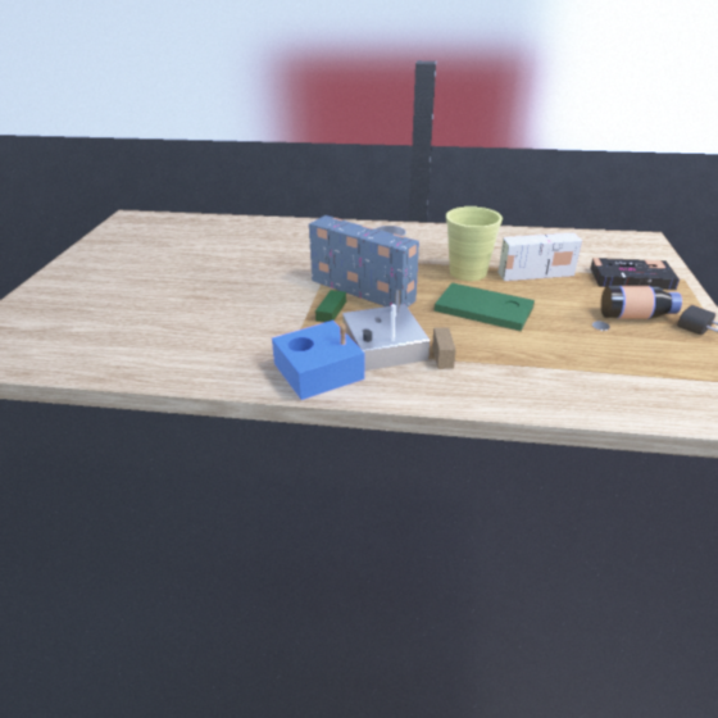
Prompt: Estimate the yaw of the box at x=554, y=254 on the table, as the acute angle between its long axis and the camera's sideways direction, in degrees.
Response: roughly 8°

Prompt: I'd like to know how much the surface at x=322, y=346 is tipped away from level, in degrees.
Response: roughly 0°

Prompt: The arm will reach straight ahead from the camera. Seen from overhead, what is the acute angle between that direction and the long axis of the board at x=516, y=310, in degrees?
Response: roughly 63°

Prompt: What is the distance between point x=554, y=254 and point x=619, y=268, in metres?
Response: roughly 0.106 m

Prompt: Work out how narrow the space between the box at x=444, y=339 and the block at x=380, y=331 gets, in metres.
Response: roughly 0.009 m

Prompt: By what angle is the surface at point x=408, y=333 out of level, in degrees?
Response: roughly 0°

